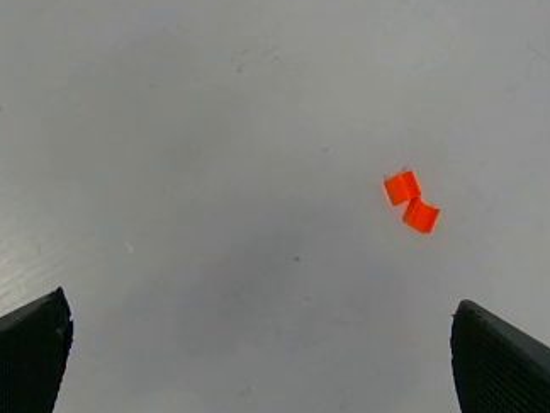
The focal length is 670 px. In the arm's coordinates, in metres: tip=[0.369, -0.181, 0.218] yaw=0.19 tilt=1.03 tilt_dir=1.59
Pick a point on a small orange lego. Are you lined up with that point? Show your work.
Small orange lego: pixel (404, 187)
Spot straight below the gripper: (167, 311)
Gap right in the image ~ 0.134 m
Gap up in the image ~ 0.072 m
Image right, in the arm's axes = (cos(yaw), sin(yaw)) = (cos(0.19), sin(0.19)) = (0.982, 0.189)
Image up, in the arm's axes = (-sin(yaw), cos(yaw)) = (-0.189, 0.982)
Move = gap right * image right + gap up * image up = 0.134 * (0.982, 0.189) + 0.072 * (-0.189, 0.982) = (0.118, 0.096) m
Goal = tip + move = (0.369, -0.181) + (0.118, 0.096) = (0.487, -0.085) m
Distance to move = sqrt(0.118**2 + 0.096**2) = 0.152 m
Lined up (within 0.02 m)? 0.152 >= 0.02, so no
